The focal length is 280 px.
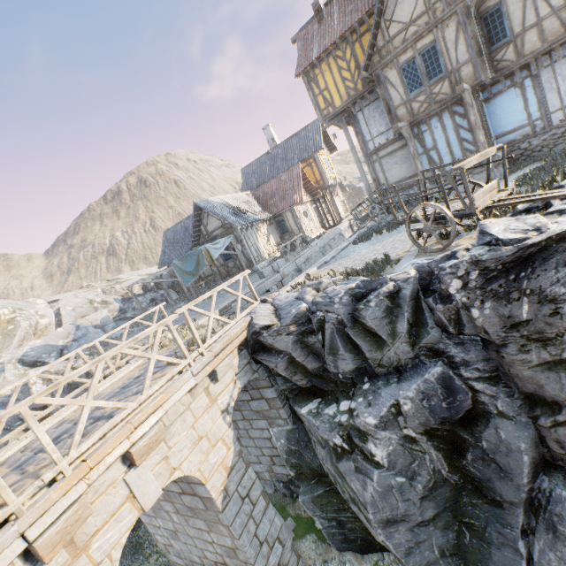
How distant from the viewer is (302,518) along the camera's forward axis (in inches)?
345

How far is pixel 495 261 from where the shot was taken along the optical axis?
467 cm

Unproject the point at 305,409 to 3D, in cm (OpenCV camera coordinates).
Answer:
(62, 345, 774)

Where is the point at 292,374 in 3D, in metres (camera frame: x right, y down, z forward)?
(0.24, 2.37, 7.32)

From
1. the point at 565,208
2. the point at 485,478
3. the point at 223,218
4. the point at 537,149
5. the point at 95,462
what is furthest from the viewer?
the point at 223,218

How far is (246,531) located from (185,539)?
2.29 metres

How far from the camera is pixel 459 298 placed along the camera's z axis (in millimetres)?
5043

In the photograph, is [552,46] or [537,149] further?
[537,149]

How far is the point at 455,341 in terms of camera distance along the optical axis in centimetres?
539

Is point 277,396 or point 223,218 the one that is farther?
point 223,218

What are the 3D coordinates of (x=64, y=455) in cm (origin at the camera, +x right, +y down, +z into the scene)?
(-368, 291, 476)

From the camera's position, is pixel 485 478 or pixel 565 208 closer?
pixel 565 208

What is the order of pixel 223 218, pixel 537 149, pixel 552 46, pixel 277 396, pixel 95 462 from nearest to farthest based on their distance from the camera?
pixel 95 462 → pixel 277 396 → pixel 552 46 → pixel 537 149 → pixel 223 218

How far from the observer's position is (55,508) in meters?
3.69

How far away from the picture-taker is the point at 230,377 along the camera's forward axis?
23.2 feet

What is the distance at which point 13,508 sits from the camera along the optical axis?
11.2ft

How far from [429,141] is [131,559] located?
2117cm

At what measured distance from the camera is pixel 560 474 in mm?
5062

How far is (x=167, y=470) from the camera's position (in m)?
5.22

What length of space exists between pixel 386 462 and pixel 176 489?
4.69 meters

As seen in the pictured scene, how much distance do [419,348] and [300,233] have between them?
62.5 ft

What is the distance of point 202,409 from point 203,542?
11.8ft

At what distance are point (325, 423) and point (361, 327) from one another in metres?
2.63
